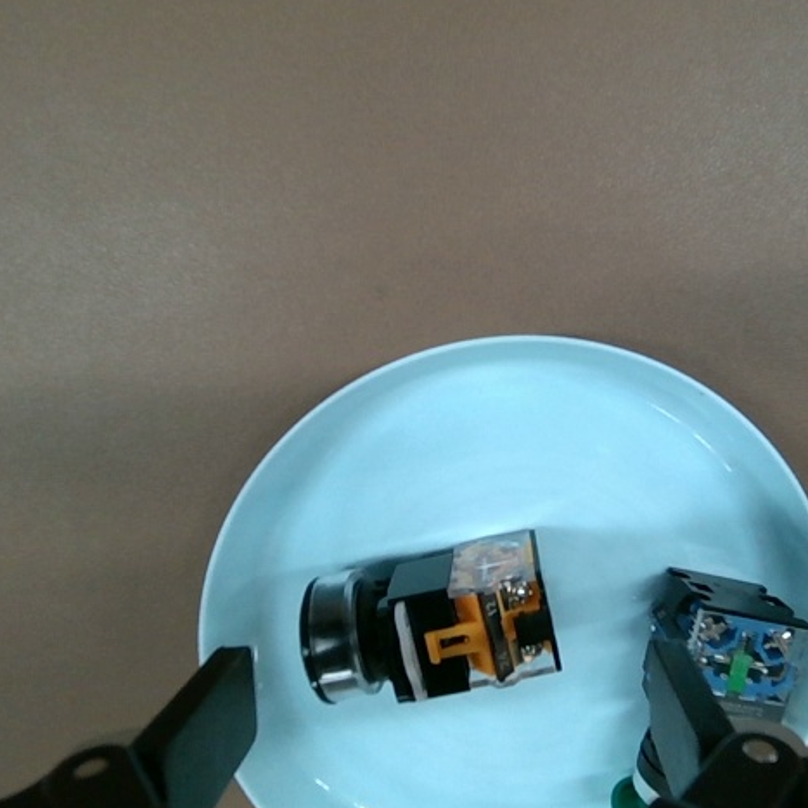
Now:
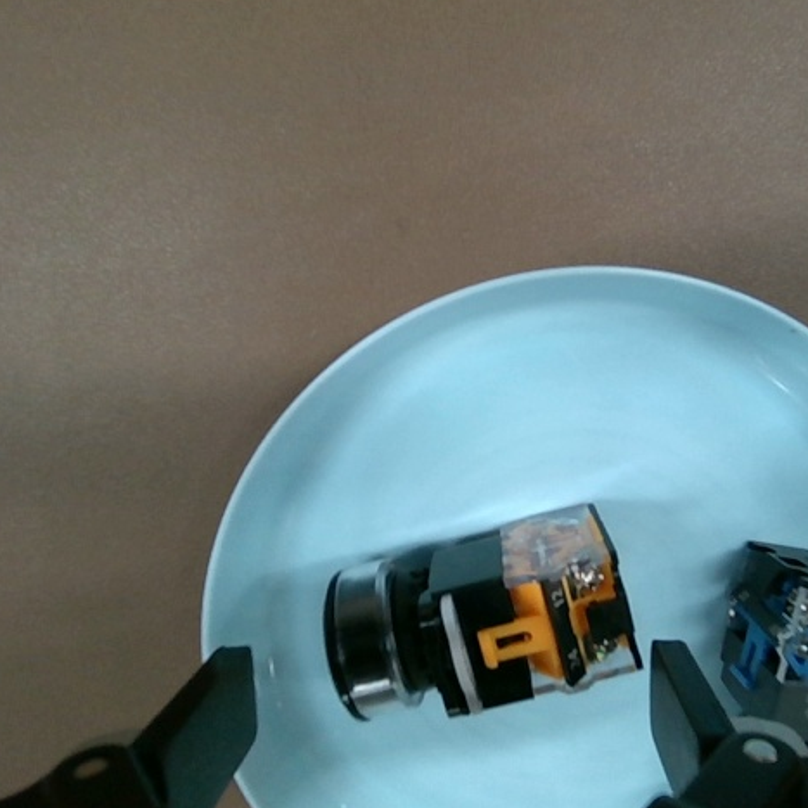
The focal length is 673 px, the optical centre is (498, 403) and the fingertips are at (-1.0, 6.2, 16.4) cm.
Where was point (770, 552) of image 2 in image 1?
[684, 578]
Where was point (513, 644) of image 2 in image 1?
[454, 644]
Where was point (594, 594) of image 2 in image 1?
[523, 606]
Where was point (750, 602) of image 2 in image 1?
[665, 620]
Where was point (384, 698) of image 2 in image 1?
[347, 685]
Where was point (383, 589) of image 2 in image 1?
[350, 594]
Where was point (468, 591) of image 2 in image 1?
[418, 599]
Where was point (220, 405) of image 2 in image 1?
[224, 433]
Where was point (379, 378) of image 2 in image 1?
[358, 416]
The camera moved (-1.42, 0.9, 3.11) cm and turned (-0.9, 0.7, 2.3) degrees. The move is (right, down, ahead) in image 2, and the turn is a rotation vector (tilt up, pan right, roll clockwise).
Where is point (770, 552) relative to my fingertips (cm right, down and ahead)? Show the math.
Same point in image 1: (684, 578)
Lens distortion: small
With the camera's turn undone = (684, 578) rotated by (0.9, -0.7, -2.3) degrees = (681, 559)
Shift in x = 681 − 770 = -89 px
Pixels from centre = 681 − 498 = 183 px
Depth = (focal length × move right − pixels from centre × move ahead) / shift = (673 × (-1.42) − 183 × 3.11) / (-89) = (-955.66 − 569.13) / (-89) = -1524.79 / (-89) = 17.1 cm
Right of the camera = (x − centre x) × depth / focal length = (770 − 498) × 17.1 / 673 = 6.9 cm
Down from the camera = (y − centre y) × depth / focal length = (552 − 403) × 17.1 / 673 = 3.8 cm
Offset = (right, down, depth) − fingertips = (6.9, 3.8, 17.1) − (-1.0, 6.2, 16.4) = (7.9, -2.4, 0.7) cm
Would the fingertips close on that exact spot? no
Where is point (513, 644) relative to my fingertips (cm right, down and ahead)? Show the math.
Same point in image 1: (454, 644)
Lens distortion: small
With the camera's turn undone = (454, 644) rotated by (0.9, -0.7, -2.3) degrees = (455, 634)
Shift in x = 455 − 513 = -58 px
Pixels from centre = 455 − 498 = -43 px
Depth = (focal length × move right − pixels from centre × move ahead) / shift = (673 × (-1.42) − (-43) × 3.11) / (-58) = (-955.66 − (-133.73)) / (-58) = -821.93 / (-58) = 14.2 cm
Right of the camera = (x − centre x) × depth / focal length = (513 − 498) × 14.2 / 673 = 0.3 cm
Down from the camera = (y − centre y) × depth / focal length = (644 − 403) × 14.2 / 673 = 5.1 cm
Offset = (right, down, depth) − fingertips = (0.3, 5.1, 14.2) − (-1.0, 6.2, 16.4) = (1.3, -1.1, -2.2) cm
Would the fingertips close on that exact spot? maybe
